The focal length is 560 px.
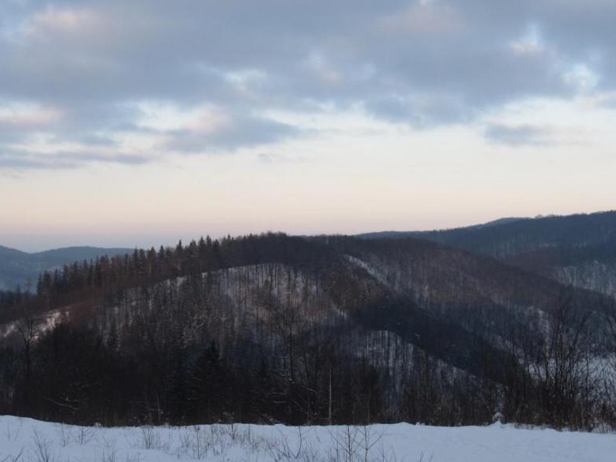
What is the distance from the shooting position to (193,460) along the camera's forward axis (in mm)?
9266

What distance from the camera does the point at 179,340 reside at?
222ft

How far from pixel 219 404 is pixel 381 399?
985cm

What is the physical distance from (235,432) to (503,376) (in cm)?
1469

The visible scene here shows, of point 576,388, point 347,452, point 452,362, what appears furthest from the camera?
point 452,362

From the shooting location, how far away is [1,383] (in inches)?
2193

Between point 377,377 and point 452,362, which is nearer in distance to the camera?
point 377,377

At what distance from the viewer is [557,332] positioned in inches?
801

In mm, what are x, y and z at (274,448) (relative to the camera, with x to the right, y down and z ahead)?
(-620, 3989, 10168)

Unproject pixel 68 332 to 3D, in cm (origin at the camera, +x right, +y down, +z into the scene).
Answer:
(-2384, 1015, 5482)

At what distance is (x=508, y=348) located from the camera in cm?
2889

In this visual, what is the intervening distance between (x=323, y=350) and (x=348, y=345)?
4429cm

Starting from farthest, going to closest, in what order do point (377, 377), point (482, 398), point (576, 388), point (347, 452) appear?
point (377, 377) → point (482, 398) → point (576, 388) → point (347, 452)

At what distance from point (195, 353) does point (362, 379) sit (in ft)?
115

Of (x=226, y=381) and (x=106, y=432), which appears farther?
(x=226, y=381)

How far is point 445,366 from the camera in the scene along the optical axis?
56453mm

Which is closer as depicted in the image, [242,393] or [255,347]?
[242,393]

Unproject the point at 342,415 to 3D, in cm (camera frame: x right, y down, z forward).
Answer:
(145, 788, 2392)

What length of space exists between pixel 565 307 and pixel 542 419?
7.25 m

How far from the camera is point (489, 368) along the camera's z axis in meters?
25.1

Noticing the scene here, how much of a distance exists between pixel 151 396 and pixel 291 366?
17.8 meters

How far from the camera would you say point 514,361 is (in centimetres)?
2239

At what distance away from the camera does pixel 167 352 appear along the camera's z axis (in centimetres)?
5404
